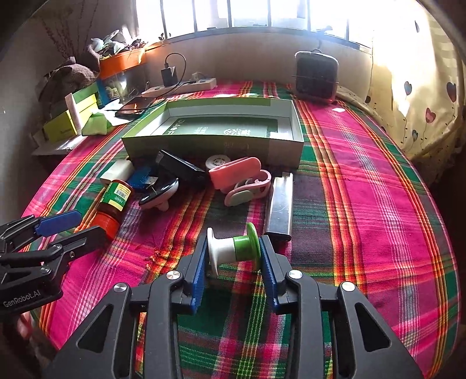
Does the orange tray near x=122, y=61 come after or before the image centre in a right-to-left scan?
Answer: After
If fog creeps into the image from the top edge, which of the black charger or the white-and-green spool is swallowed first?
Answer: The black charger
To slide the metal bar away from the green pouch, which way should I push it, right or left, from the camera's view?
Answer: Right
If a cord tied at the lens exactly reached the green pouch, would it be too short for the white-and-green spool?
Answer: No
